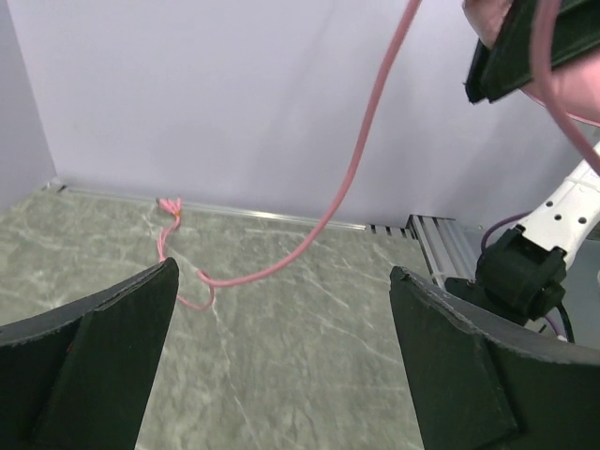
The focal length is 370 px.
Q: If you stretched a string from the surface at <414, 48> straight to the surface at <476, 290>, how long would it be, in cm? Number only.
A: 38.0
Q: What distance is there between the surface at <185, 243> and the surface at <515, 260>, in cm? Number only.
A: 45.8
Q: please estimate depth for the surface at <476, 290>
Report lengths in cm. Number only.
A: 50.3
